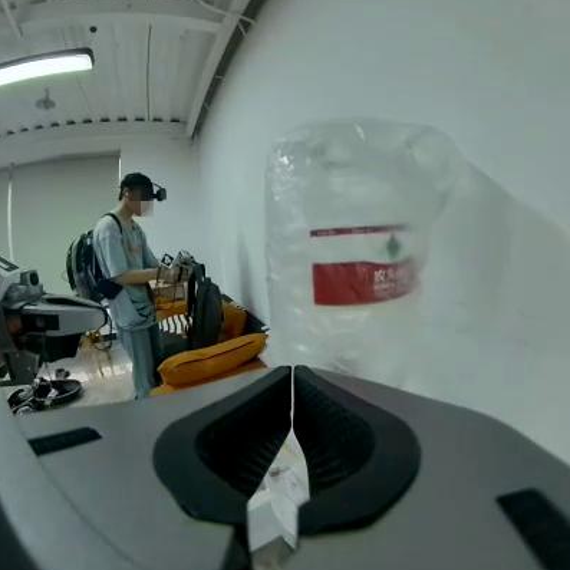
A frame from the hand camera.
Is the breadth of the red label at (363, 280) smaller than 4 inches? yes
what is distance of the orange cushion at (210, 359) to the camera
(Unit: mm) about 864 millimetres
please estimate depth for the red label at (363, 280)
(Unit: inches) about 10.1 inches
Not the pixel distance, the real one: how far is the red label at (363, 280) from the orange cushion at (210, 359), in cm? about 85.6 centimetres
